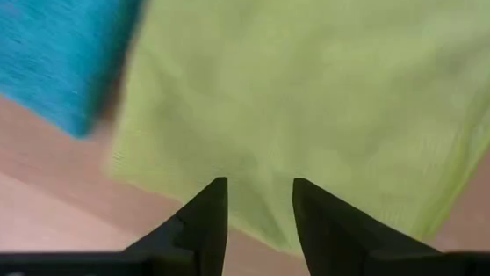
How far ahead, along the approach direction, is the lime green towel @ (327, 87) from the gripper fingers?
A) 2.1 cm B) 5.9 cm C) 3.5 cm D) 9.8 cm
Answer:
C
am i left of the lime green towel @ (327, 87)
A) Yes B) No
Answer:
A
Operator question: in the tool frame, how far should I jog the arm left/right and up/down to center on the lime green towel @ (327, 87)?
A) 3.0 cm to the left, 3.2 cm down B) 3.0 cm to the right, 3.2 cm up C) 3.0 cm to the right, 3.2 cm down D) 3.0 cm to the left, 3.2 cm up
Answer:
B
